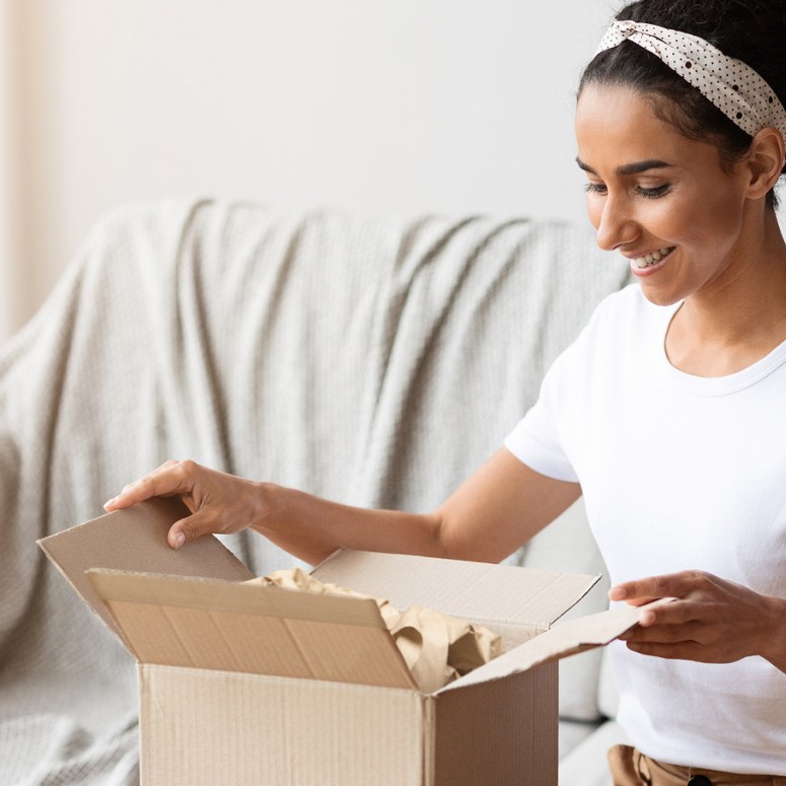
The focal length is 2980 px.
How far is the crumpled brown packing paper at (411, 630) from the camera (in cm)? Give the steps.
Edge pixels: (245, 581), (492, 657)
True size ~ 19.9 cm
Apparent size = sqrt((492 - 245)**2 + (657 - 581)**2) = 258 px
Depth = focal length * true size / apparent size = 2980 * 19.9 / 258 = 229.9 cm
